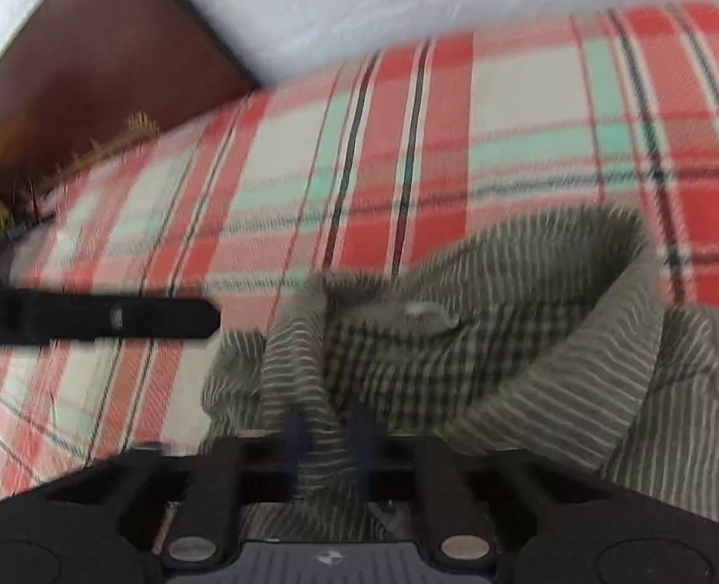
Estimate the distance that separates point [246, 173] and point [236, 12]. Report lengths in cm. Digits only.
17.0
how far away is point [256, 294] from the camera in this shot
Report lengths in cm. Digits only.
30.1
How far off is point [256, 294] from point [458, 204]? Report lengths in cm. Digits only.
14.1
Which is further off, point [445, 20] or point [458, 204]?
point [445, 20]
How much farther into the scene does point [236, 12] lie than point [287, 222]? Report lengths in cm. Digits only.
5.7
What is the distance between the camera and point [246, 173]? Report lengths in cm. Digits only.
36.8
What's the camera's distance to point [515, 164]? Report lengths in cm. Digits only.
24.2
